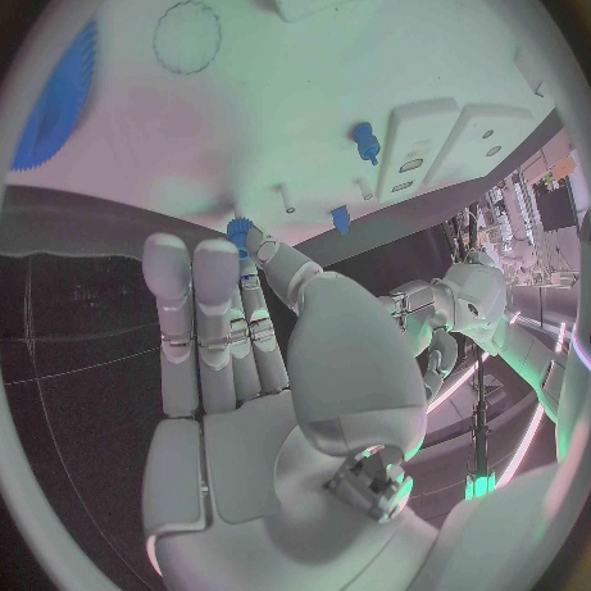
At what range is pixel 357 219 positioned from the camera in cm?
25.3

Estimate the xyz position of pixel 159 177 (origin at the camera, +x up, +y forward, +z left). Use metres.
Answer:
(0.055, 0.073, 0.080)

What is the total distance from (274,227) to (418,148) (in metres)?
0.165

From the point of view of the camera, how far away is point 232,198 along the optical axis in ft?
0.402

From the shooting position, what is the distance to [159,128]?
4.9cm

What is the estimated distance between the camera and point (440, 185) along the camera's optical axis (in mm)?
177

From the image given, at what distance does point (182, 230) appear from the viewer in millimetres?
152

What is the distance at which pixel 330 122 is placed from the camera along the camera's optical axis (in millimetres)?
80

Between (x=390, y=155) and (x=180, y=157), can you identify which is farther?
(x=390, y=155)

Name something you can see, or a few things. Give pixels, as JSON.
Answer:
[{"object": "blue toothed disc", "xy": [60, 91]}, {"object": "board", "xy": [312, 86]}]

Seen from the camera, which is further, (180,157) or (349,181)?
(349,181)

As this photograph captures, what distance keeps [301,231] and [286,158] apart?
142 millimetres

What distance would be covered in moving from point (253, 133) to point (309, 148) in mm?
40

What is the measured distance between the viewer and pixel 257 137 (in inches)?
3.09

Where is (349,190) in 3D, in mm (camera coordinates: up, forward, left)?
(88, 164, -57)

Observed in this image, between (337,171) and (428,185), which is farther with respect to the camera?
(428,185)

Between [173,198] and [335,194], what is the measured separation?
147mm

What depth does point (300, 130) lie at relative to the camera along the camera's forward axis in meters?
0.081
